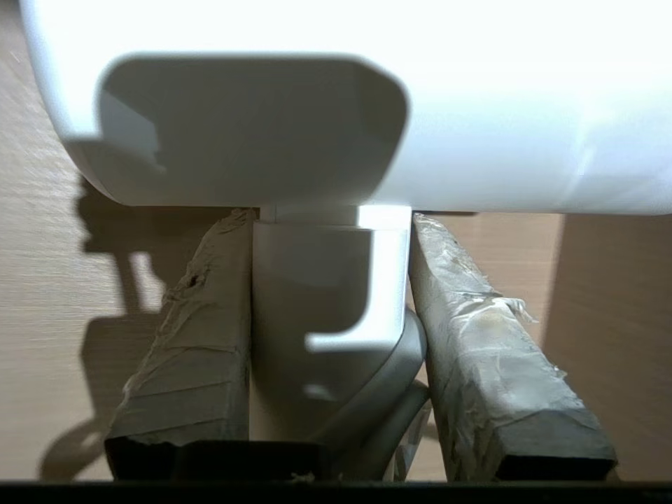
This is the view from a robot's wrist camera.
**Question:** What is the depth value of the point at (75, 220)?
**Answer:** 13.3 inches

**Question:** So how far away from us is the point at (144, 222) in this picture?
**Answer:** 14.1 inches

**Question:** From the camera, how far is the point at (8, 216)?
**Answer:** 12.6 inches

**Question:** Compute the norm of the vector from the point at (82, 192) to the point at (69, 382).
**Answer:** 6.1 inches

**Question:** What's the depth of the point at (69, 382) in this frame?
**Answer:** 13.8 inches

